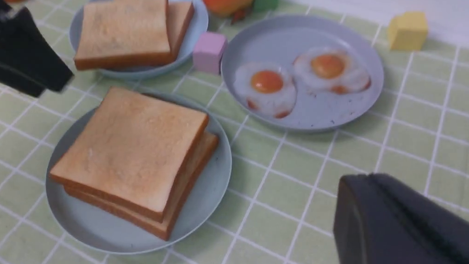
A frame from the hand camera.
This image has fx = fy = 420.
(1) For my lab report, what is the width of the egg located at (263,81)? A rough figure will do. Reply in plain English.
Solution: The breadth of the egg located at (263,81) is about 7 centimetres.
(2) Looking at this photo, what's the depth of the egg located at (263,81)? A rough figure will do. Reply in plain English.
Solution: From where the picture was taken, the egg located at (263,81) is about 50 centimetres away.
